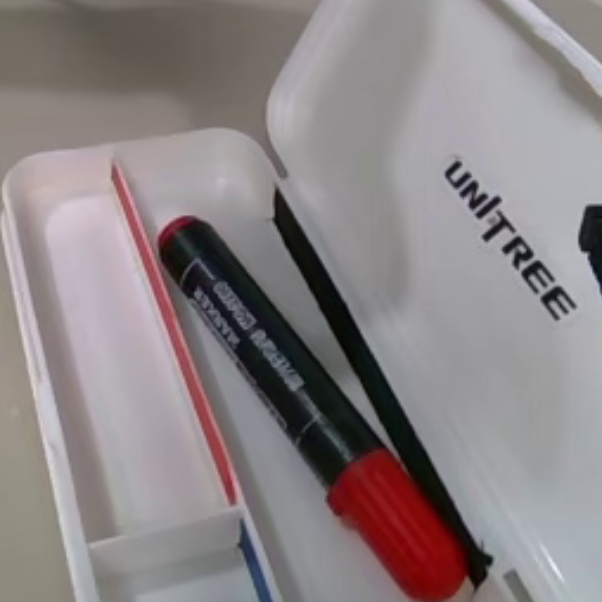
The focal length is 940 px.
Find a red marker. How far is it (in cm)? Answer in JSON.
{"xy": [375, 496], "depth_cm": 21.0}
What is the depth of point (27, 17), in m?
0.404
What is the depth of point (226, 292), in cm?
25.2
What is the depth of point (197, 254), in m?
0.262
